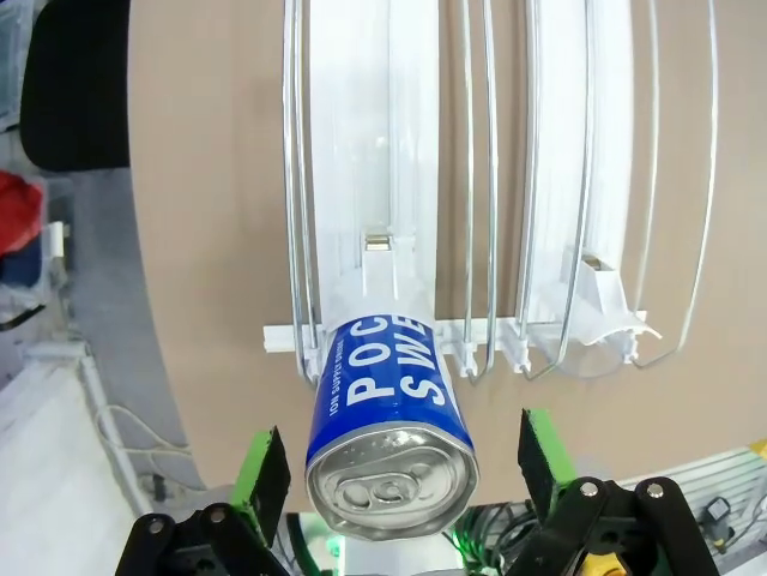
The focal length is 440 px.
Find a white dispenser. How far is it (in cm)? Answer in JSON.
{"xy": [361, 180], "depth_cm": 21.5}
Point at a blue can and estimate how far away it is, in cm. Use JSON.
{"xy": [384, 420], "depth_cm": 11.4}
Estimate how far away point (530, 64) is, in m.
0.198
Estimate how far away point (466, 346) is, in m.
0.251
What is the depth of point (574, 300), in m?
0.220
